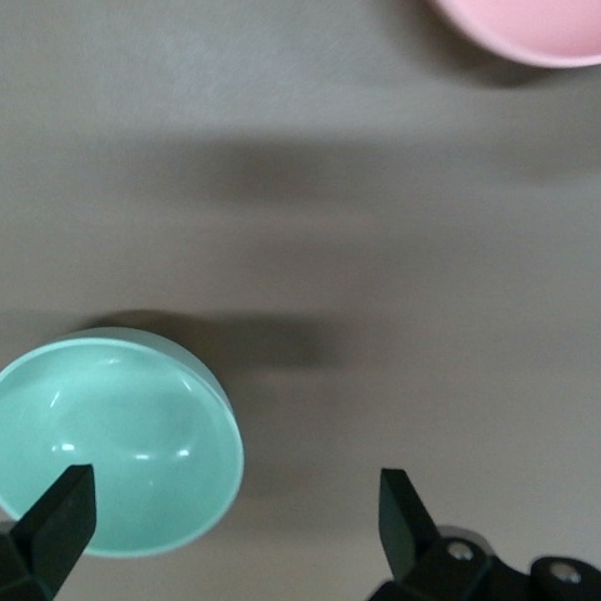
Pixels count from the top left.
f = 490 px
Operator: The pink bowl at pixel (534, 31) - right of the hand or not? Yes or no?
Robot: yes
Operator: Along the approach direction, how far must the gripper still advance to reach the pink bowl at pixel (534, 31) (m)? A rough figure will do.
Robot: 0.07 m
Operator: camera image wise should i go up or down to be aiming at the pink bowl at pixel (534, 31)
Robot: up
